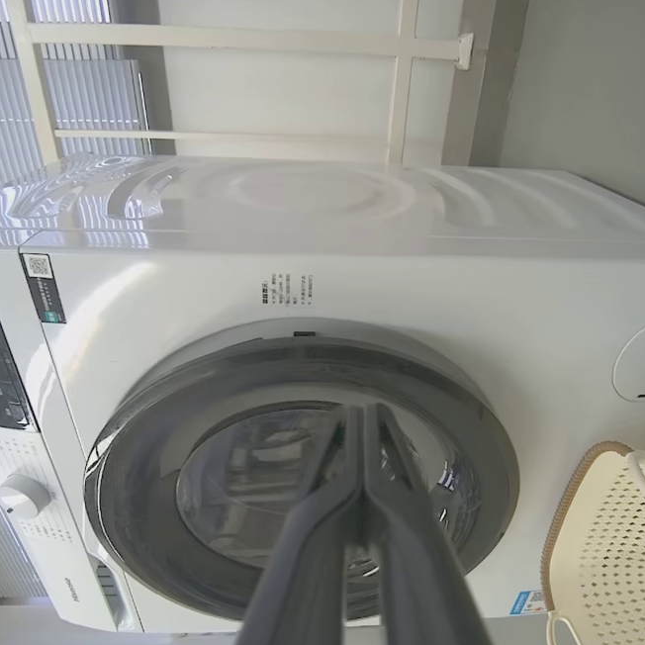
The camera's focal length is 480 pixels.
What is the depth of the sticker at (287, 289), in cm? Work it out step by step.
Real size ≈ 4.5 cm
Opposite edges: (260, 289), (314, 289)
Size in the image = 314 − 260 = 54 px
Depth = focal length × real size / size in the image = 480 × 4.5 / 54 = 40.0 cm
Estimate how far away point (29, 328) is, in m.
0.42
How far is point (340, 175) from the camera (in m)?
0.62
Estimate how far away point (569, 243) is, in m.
0.44
